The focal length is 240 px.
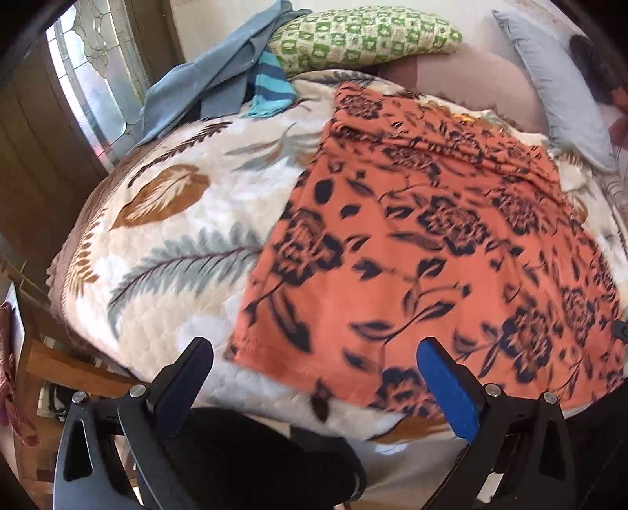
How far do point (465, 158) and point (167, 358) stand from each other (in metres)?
0.431

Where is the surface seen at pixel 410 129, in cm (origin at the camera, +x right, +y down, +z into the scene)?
(14.3, -20.7, 28.9)

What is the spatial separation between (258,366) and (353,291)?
8.6 centimetres

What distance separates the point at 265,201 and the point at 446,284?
18.5cm

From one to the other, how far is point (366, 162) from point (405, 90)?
0.389 m

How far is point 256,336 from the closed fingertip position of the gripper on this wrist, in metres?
0.048

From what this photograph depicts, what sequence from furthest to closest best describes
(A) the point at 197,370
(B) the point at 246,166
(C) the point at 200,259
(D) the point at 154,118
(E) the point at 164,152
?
(D) the point at 154,118 > (E) the point at 164,152 > (B) the point at 246,166 > (C) the point at 200,259 > (A) the point at 197,370

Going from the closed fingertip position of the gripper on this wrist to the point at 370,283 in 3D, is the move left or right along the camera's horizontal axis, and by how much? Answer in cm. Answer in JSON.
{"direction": "right", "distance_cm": 4.3}

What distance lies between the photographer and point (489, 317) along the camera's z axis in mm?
154

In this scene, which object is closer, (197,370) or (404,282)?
(197,370)

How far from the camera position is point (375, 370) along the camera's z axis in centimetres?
14.9

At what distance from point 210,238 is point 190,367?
16.1 cm

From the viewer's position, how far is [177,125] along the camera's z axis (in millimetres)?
408

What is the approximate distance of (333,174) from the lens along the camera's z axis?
22.6 cm

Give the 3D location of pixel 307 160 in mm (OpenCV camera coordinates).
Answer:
(-7, -135, 276)

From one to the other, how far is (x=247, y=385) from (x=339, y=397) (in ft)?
0.229

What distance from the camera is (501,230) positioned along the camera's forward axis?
18.7cm

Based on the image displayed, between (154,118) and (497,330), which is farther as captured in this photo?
(154,118)

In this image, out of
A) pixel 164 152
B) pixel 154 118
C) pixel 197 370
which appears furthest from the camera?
pixel 154 118

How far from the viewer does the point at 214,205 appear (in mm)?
241

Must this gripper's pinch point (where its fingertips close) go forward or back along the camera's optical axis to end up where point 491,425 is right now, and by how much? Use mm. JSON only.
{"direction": "back", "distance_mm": 86}

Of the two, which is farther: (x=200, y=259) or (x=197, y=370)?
(x=200, y=259)

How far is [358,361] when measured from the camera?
0.498 feet

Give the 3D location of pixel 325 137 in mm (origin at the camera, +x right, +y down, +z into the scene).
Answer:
(16, -174, 283)

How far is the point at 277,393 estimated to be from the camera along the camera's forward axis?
6.32 inches

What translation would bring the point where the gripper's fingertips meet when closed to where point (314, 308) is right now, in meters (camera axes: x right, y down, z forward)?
(0.002, -0.007, 0.040)

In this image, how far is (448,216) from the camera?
0.201 meters
